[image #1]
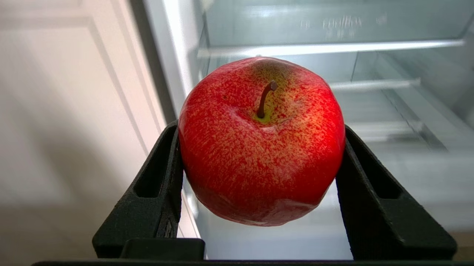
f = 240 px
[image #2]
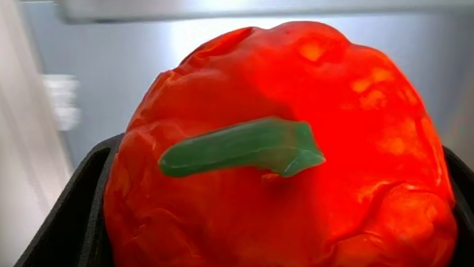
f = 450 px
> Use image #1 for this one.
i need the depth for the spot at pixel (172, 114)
Maybe 48.9 centimeters.
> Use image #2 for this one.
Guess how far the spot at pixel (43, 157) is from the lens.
I'd say 78.3 centimeters.
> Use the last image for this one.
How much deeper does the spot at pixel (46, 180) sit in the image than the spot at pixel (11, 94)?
Just about 12.4 centimeters.
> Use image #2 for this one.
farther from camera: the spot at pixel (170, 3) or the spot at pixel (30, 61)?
My answer is the spot at pixel (30, 61).
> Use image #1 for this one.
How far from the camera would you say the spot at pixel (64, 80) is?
It's 42.6 centimeters away.
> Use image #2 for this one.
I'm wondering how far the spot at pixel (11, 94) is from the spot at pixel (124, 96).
About 20.4 centimeters, straight-line.
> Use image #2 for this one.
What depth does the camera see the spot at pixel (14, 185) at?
I'd say 81.6 centimeters.
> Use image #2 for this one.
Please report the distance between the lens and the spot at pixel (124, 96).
About 63.2 centimeters.
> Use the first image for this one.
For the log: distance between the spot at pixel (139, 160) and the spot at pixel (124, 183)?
The distance is about 10.4 centimeters.
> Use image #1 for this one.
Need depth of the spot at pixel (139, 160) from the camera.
The depth is 58.5 centimeters.
